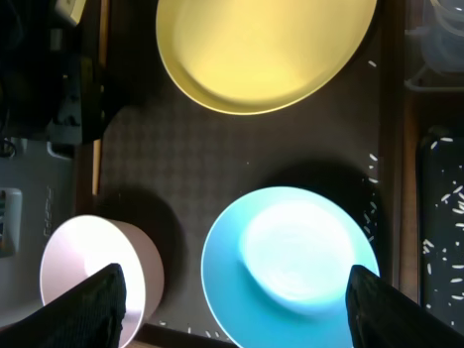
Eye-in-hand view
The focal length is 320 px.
Input: The black tray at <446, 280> on the left side of the tool?
Output: no
Input: The light blue bowl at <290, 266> on the left side of the tool?
Output: no
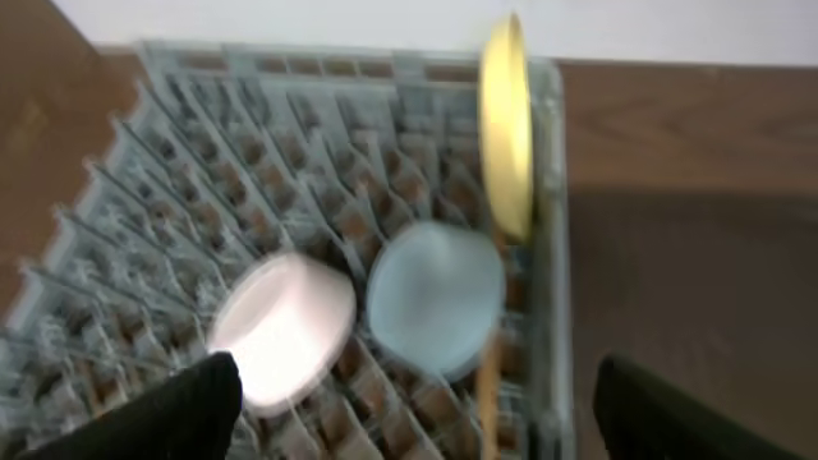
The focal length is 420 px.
Input: The light blue bowl at <437, 297> on the left side of the tool?
Output: no
Input: The white-pink bowl at <283, 325> on the left side of the tool?
Output: yes
